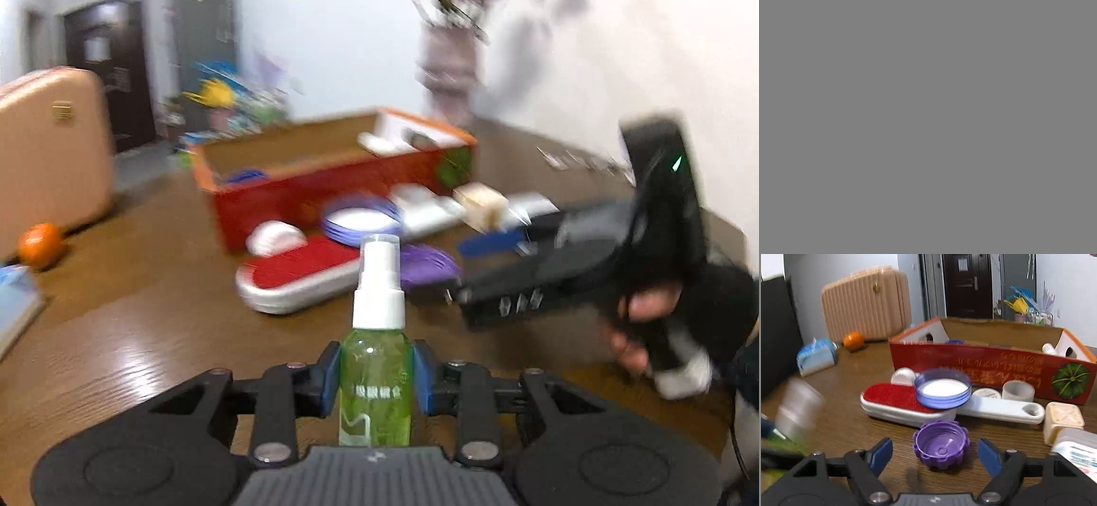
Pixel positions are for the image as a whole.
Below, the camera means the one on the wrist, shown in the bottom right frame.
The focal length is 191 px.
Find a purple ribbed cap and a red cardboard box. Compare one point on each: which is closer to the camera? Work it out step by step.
Purple ribbed cap: pixel (941, 444), depth ~ 18.3 cm
Red cardboard box: pixel (994, 365), depth ~ 25.3 cm
Compare the depths: 18.3 < 25.3
Closer to the camera: purple ribbed cap
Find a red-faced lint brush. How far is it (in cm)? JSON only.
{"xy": [899, 403], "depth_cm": 22.4}
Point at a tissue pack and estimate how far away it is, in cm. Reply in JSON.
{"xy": [815, 358], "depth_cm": 42.2}
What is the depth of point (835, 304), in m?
0.53
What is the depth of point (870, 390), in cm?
25.4
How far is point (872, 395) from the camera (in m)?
0.24
